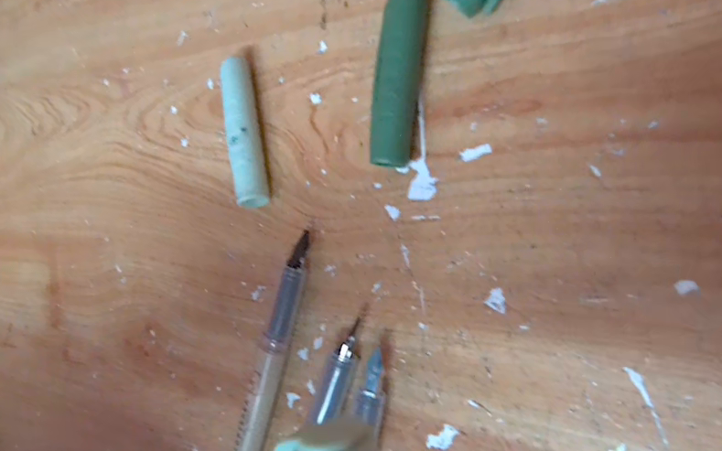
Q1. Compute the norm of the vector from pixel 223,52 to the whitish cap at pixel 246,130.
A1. 0.047 m

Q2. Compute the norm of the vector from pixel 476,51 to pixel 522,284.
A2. 0.070 m

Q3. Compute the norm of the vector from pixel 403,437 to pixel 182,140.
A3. 0.163 m

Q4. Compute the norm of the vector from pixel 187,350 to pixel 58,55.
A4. 0.201 m

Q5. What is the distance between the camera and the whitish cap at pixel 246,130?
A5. 0.244 m

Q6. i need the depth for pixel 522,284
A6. 0.182 m

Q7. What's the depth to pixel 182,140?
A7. 0.284 m

